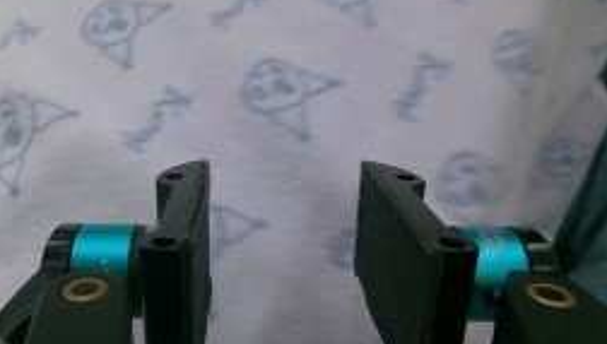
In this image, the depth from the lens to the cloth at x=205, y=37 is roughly 16.9 cm.
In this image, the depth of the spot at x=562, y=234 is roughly 30.8 cm.
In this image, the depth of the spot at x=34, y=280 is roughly 7.4 cm.
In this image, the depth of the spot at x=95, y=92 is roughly 15.4 cm.
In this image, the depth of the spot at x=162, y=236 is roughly 7.4 cm.
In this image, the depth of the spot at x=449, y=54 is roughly 16.8 cm.
